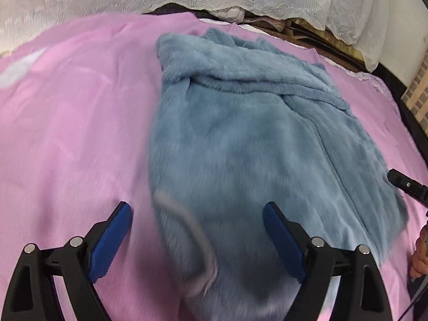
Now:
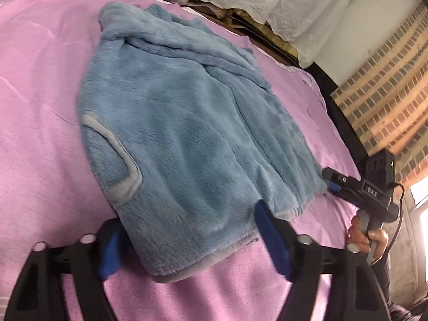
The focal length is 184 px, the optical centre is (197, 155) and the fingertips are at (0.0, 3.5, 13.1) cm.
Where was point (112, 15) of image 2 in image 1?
[170, 52]
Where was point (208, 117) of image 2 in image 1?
[294, 178]
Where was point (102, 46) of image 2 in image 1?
[165, 92]
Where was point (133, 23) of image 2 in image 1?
[195, 59]
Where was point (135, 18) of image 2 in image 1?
[196, 51]
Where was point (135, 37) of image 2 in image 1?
[202, 75]
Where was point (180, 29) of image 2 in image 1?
[247, 56]
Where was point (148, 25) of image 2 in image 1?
[212, 58]
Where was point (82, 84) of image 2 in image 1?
[150, 147]
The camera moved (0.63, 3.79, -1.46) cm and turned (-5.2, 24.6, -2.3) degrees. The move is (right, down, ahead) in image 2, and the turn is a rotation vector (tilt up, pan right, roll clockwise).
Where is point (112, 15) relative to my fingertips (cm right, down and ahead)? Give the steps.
In image 1: (170, 52)
Lens distortion: too large to triangulate
Estimated depth: about 16.5 cm
Right of the camera: about -10.8 cm
Down from the camera: about -18.0 cm
From the fingertips = (right, down, depth) - fingertips = (-10.8, -18.0, 16.5) - (0.0, 3.5, 13.1) = (-10.8, -21.5, 3.4) cm
Between the fingers? no
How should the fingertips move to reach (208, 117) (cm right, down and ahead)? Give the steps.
In image 1: (294, 178)
Lens distortion: significant, but it mostly cancels in the depth
With the camera's turn undone = (294, 178) rotated by (5.2, -24.6, 2.3) degrees = (206, 161)
Parallax in y = 161 - 117 = 44 px
Pixels from centre = 161 - 155 = 6 px
Depth = (focal length * move down - pixels from centre * move ahead) / parallax = (184 * 3.79 - 6 * (-1.46)) / 44 = (697.36 - (-8.76)) / 44 = 706.12 / 44 = 16.0 cm
Right of the camera = (x - centre x) * depth / focal length = (208 - 197) * 16.0 / 184 = 1.0 cm
Down from the camera = (y - centre y) * depth / focal length = (117 - 155) * 16.0 / 184 = -3.3 cm
From the fingertips = (right, down, depth) - fingertips = (1.0, -3.3, 16.0) - (0.0, 3.5, 13.1) = (1.0, -6.8, 2.9) cm
Between the fingers? no
